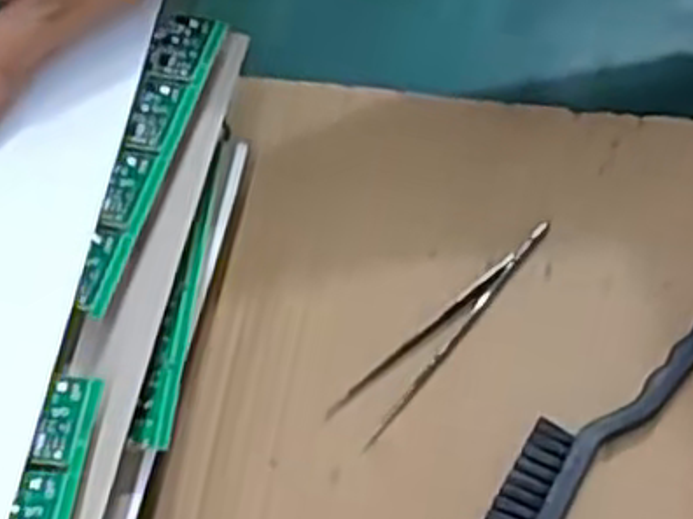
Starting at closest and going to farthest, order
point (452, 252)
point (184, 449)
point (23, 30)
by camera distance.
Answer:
point (23, 30) < point (184, 449) < point (452, 252)

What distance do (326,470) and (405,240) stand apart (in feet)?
0.39

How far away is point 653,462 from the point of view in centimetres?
45.0

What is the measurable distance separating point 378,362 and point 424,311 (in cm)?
3.1

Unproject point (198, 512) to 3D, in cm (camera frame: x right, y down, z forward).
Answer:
(-5.8, 10.0, 44.9)

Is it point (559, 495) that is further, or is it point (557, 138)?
point (557, 138)

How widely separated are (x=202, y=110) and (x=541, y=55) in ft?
0.63

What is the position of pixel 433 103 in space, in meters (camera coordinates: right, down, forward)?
(0.041, -0.074, 0.550)

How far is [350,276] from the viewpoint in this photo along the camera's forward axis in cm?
51.5

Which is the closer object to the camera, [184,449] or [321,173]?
[184,449]

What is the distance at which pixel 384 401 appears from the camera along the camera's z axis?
475 mm

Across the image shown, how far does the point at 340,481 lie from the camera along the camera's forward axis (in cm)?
45.9

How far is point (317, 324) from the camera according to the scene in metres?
0.50

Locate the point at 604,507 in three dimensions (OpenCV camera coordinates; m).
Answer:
(0.102, 0.098, 0.444)

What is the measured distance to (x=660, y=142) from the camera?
529mm

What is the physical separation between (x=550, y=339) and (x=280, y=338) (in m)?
0.12

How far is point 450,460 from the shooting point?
46.2cm

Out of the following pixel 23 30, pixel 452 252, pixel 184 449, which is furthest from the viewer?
pixel 452 252

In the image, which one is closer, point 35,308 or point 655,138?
point 35,308

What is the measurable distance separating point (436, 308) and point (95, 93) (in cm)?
16.5

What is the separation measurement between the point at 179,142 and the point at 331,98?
12.6 cm

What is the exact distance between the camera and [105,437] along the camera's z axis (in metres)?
0.41

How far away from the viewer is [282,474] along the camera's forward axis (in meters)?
0.46
